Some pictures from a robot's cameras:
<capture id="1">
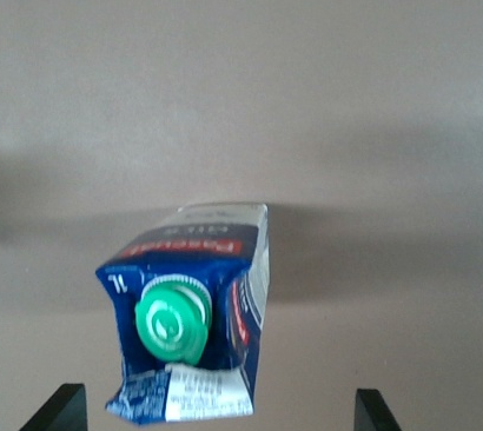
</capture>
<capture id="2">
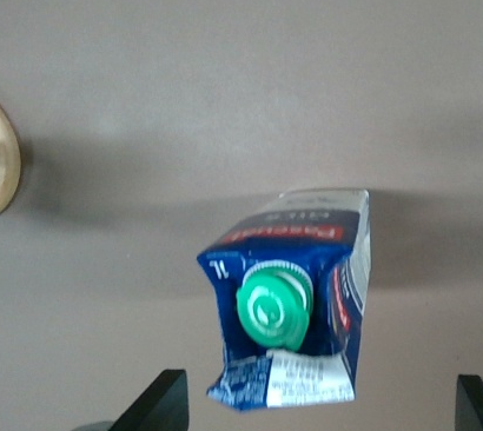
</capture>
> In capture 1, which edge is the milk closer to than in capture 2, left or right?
left
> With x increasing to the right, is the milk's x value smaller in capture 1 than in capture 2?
yes
